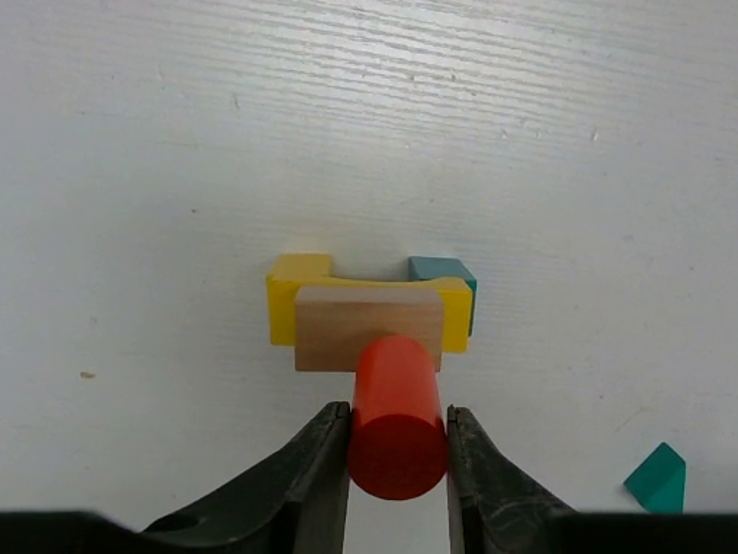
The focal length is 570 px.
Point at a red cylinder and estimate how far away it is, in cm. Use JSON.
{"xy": [397, 451], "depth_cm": 13.2}
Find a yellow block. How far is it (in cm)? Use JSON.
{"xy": [294, 272], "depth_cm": 23.7}
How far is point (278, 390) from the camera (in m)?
0.299
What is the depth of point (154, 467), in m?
0.307
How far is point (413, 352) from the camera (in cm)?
17.0
